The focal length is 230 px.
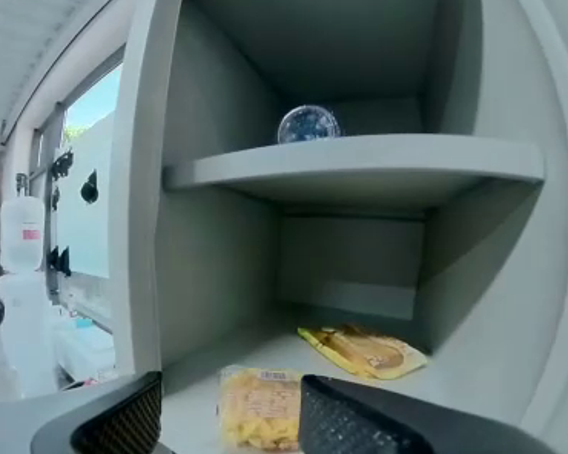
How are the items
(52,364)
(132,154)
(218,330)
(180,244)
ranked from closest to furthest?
(132,154)
(180,244)
(218,330)
(52,364)

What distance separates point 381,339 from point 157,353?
0.265 meters

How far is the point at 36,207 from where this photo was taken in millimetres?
873

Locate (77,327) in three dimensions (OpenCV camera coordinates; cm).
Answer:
(-146.6, 69.2, 114.6)

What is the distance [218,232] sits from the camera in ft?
0.949

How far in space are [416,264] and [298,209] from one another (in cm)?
26.4

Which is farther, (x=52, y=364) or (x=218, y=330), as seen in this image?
(x=52, y=364)

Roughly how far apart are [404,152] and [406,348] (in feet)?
0.754

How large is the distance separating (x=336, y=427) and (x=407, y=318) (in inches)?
17.25

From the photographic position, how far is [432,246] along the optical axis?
0.377 metres

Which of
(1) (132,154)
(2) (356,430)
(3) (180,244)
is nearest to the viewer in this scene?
(2) (356,430)

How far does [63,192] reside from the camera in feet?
5.212

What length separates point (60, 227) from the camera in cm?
160.6

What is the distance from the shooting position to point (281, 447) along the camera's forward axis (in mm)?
121

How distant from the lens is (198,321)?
249mm

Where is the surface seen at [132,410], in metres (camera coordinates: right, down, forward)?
(-0.054, 0.068, 0.058)

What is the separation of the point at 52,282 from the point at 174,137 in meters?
2.731

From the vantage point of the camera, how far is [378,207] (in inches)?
16.94

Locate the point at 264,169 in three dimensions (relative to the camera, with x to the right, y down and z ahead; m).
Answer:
(-0.013, -0.041, 0.165)

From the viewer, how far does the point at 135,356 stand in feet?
0.439

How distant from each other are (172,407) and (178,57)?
13.07 inches

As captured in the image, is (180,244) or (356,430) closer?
(356,430)

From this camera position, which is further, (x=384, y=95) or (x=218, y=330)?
(x=384, y=95)
